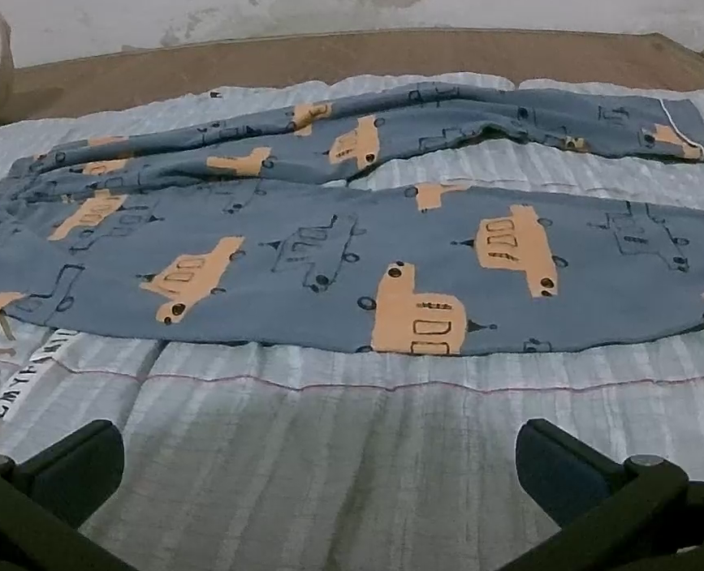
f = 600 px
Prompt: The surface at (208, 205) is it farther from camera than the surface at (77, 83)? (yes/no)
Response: No

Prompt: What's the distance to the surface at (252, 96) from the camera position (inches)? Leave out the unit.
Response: 25.7

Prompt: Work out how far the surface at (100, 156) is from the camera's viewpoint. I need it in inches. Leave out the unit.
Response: 20.3

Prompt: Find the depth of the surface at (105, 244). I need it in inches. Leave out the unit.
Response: 14.1

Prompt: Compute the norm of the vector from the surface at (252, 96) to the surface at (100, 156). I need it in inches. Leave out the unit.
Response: 8.0

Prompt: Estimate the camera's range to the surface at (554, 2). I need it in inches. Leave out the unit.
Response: 49.1

